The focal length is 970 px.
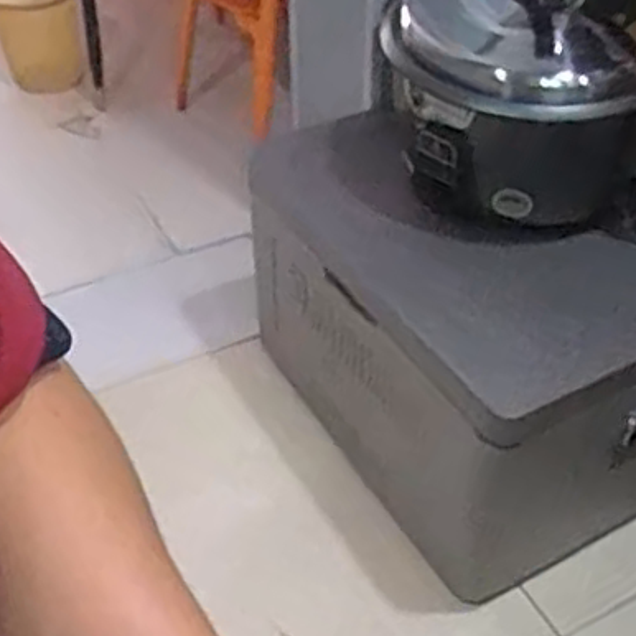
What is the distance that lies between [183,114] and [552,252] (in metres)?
1.111

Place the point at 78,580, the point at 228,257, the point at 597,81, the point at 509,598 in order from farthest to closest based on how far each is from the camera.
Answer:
the point at 228,257 → the point at 509,598 → the point at 597,81 → the point at 78,580

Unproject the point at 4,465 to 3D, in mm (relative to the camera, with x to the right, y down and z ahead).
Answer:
(-97, 46, 305)

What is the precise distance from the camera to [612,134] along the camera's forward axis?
1268mm

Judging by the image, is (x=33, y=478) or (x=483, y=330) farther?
(x=483, y=330)

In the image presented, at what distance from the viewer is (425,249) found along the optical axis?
1391mm

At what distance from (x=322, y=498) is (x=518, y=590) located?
0.352m

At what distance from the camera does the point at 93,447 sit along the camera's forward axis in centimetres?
33.3

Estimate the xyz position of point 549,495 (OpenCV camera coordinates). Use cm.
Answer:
(36.6, 28.0, 150.6)

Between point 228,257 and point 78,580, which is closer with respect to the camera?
point 78,580

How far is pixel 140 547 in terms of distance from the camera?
31.1 cm

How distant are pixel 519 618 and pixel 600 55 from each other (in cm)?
83.1

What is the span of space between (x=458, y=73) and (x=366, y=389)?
44.8cm

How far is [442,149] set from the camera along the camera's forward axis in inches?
52.94

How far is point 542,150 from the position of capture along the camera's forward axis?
126.6cm

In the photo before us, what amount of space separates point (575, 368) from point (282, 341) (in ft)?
1.639

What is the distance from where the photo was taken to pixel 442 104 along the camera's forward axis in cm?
129.2

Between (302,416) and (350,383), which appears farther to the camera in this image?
(302,416)

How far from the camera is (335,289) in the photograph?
1435 millimetres

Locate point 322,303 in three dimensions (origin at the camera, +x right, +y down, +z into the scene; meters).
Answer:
(0.007, -0.021, 1.457)

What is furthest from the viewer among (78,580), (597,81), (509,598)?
(509,598)

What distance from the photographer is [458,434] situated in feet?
4.116

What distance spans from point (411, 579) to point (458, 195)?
1.955 feet
